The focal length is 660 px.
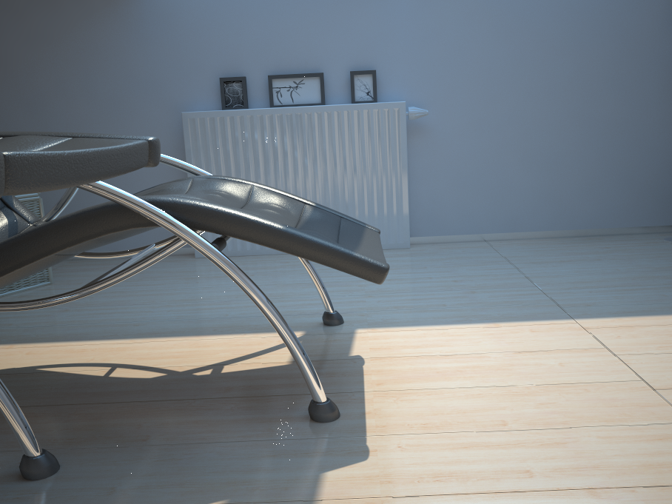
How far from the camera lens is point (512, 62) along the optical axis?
140 inches

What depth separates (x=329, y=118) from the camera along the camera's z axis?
3.51m

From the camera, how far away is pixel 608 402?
159cm

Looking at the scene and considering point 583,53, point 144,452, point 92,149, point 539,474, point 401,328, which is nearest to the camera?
point 92,149

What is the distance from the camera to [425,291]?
2.70 meters

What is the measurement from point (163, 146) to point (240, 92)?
533 millimetres

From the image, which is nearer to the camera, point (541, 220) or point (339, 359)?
point (339, 359)

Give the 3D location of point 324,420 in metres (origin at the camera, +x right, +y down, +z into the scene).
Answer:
(-0.03, 0.40, 1.57)

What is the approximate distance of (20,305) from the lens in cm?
162

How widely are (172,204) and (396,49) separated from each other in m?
2.34

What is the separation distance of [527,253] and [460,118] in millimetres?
846

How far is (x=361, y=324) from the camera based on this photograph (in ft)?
7.59

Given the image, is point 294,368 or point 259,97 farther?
point 259,97

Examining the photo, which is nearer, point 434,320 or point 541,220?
point 434,320

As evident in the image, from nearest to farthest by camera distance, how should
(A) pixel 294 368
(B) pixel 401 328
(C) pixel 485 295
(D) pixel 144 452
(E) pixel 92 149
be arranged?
(E) pixel 92 149 < (D) pixel 144 452 < (A) pixel 294 368 < (B) pixel 401 328 < (C) pixel 485 295

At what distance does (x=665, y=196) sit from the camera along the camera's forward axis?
3667 mm

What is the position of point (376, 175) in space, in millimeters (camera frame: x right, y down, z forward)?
(220, -414, 3559)

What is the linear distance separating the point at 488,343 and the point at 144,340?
3.79 ft

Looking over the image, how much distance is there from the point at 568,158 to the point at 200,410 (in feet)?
8.93

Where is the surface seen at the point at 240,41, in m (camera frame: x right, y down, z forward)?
(-0.51, -1.14, 3.56)

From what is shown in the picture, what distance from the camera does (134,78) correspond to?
3614 millimetres

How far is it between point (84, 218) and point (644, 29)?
3.18 metres

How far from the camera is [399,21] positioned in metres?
3.52
